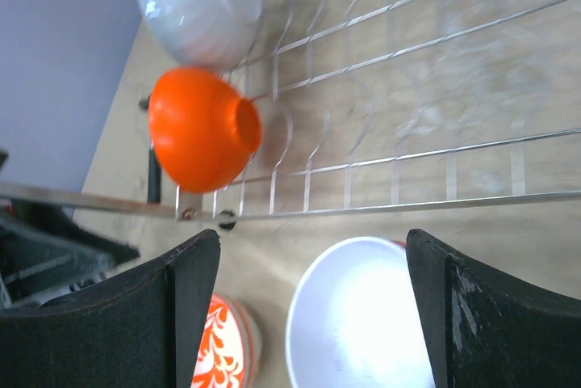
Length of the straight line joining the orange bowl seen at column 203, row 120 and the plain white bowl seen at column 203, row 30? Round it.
9 cm.
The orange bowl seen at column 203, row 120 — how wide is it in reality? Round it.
9 cm.
